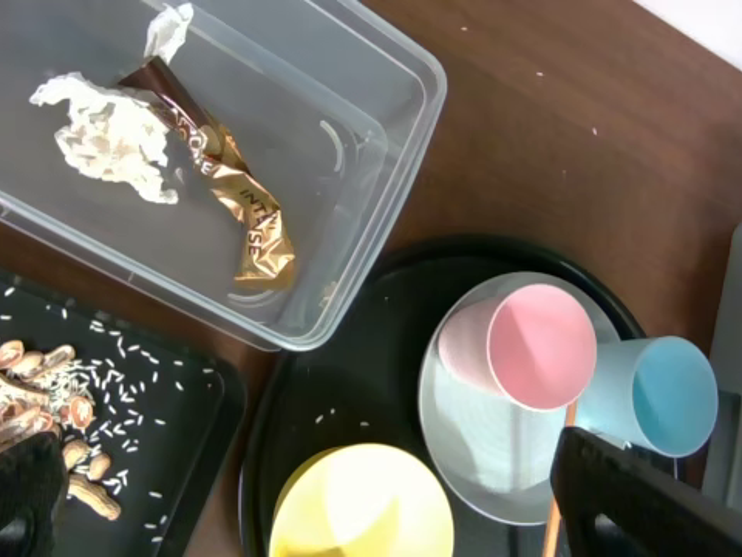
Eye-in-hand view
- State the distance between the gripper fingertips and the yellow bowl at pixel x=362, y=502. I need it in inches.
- 11.2 in
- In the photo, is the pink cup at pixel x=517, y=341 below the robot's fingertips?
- no
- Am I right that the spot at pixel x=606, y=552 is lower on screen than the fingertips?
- yes
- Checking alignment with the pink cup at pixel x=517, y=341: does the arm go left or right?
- right
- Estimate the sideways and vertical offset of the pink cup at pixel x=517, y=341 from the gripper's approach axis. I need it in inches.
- right: 5.2 in, down: 4.1 in
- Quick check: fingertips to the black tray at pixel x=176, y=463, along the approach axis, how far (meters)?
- 0.169 m
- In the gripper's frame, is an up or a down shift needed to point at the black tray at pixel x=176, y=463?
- down
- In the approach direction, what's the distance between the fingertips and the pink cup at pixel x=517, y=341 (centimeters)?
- 20.1 cm
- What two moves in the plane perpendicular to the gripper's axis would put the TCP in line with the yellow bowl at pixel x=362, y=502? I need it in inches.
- right: 1.4 in, down: 8.7 in
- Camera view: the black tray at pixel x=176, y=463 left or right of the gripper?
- left
